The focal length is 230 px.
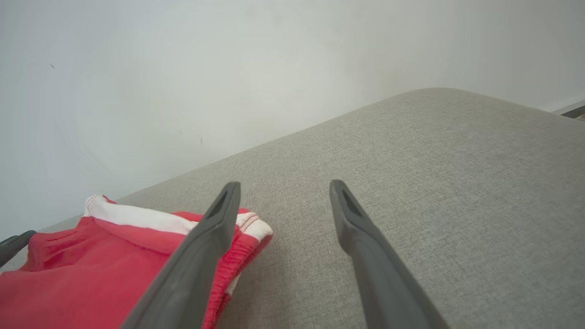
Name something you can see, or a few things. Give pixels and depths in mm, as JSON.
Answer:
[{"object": "pale wall", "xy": [183, 69], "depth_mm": 467}]

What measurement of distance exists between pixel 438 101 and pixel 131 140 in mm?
627

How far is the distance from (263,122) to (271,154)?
24.1 centimetres

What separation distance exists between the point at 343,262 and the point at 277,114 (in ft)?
1.470

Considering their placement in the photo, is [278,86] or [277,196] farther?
[278,86]

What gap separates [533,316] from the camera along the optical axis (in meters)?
0.106

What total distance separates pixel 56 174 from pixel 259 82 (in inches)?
21.49

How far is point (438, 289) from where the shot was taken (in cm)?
12.7

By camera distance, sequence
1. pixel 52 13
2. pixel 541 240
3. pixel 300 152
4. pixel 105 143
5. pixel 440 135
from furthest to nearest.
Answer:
pixel 105 143 > pixel 52 13 > pixel 300 152 > pixel 440 135 > pixel 541 240

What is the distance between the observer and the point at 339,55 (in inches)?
19.56

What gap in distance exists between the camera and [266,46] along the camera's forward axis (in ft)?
1.539

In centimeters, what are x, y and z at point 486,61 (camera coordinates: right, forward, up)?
(47.9, 54.3, 30.1)

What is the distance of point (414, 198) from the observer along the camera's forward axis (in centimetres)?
18.5

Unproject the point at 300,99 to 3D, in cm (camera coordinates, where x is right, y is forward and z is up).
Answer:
(1.6, 52.9, 19.5)

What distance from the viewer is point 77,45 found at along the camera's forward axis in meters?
0.416

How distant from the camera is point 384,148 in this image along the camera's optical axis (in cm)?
25.6

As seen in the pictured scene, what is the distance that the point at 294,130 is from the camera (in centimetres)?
56.1

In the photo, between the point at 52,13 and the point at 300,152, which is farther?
the point at 52,13
